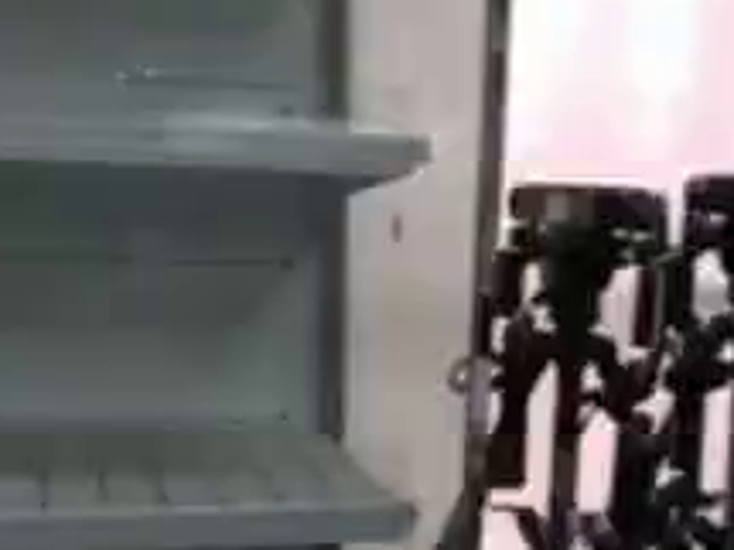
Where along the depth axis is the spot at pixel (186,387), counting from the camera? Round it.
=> In this image, the depth of the spot at pixel (186,387) is roughly 1.4 m.
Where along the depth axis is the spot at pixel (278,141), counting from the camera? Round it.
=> In this image, the depth of the spot at pixel (278,141) is roughly 1.1 m.
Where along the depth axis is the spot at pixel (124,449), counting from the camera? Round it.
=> In this image, the depth of the spot at pixel (124,449) is roughly 1.3 m.
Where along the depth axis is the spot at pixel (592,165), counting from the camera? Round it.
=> In this image, the depth of the spot at pixel (592,165) is roughly 1.8 m.
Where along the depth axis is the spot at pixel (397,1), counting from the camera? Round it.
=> In this image, the depth of the spot at pixel (397,1) is roughly 1.3 m.
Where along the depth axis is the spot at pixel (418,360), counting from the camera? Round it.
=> In this image, the depth of the spot at pixel (418,360) is roughly 1.5 m.
